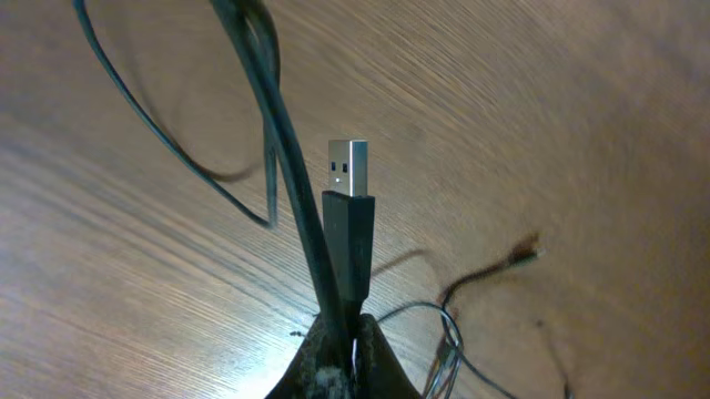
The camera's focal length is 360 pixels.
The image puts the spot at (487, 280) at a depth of 0.288 m.
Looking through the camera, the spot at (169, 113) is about 0.224 m away.
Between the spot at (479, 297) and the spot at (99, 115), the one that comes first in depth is the spot at (99, 115).
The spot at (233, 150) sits 0.235 m from the camera.
